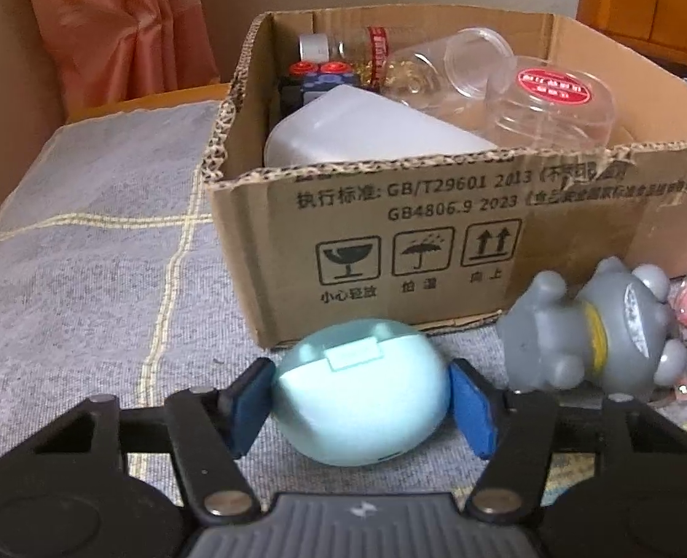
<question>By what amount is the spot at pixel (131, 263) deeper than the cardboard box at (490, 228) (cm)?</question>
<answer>Around 6.7 cm, I think.</answer>
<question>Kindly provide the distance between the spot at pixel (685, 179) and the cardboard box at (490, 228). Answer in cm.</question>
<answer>They're about 8.7 cm apart.</answer>
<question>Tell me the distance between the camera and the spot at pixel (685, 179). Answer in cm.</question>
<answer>Estimated at 13.8 cm.</answer>
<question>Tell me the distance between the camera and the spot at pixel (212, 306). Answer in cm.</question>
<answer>Approximately 19.2 cm.</answer>
